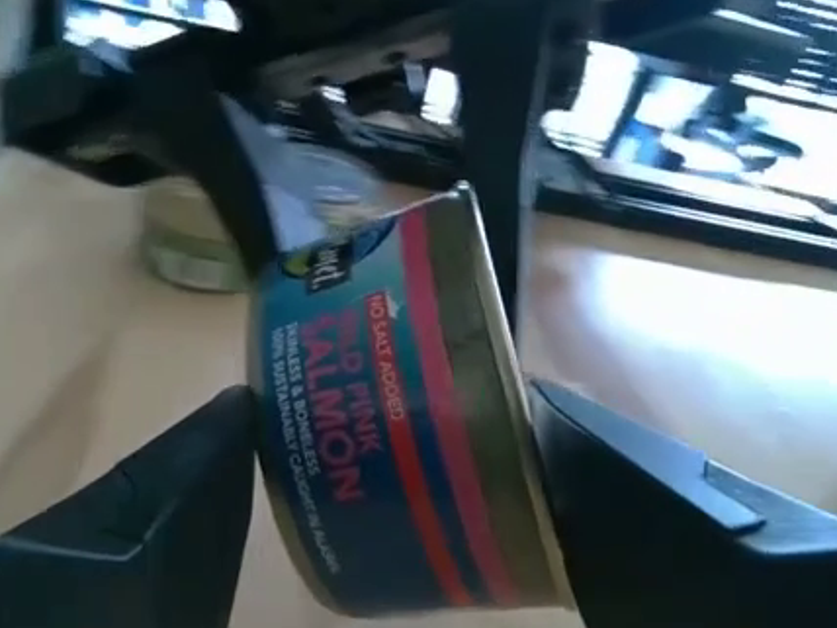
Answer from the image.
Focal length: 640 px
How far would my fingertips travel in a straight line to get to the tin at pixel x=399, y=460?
0.7 inches

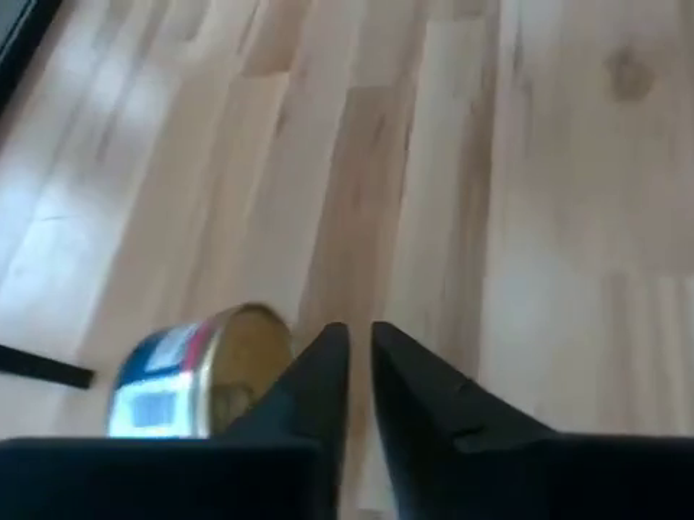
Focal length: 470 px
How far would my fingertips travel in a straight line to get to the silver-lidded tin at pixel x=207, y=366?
2.8 inches

